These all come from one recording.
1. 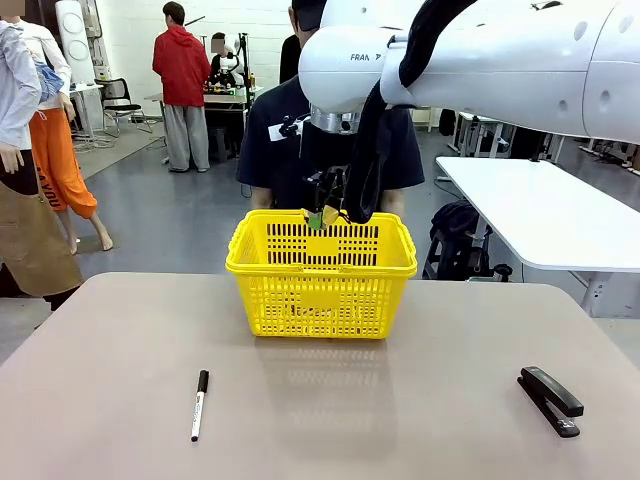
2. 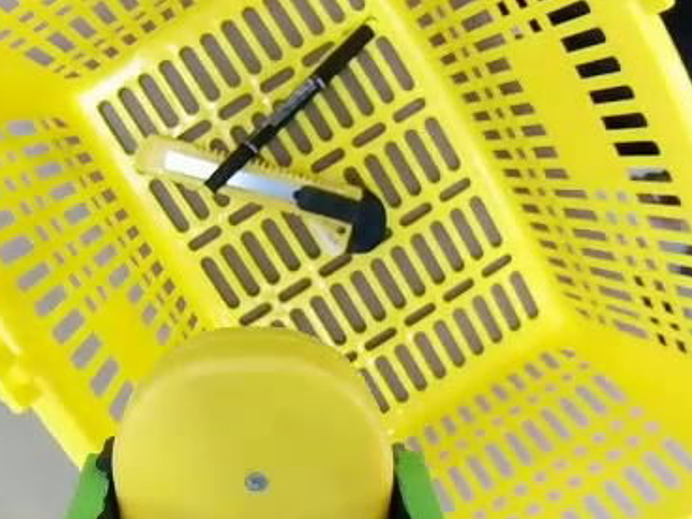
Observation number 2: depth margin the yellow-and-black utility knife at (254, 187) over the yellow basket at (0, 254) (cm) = 15.1
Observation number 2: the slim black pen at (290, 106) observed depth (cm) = 36.1
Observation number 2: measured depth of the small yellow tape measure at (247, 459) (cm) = 11.8
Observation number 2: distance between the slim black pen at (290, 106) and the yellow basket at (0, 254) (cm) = 18.8
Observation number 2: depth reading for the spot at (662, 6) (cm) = 20.5
